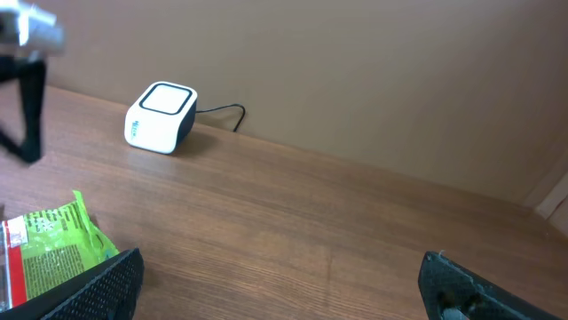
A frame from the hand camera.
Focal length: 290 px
What's the straight-line gap from fingertip to the white barcode label? No need to be exact. Spell it out.
Answer:
thirty-one centimetres
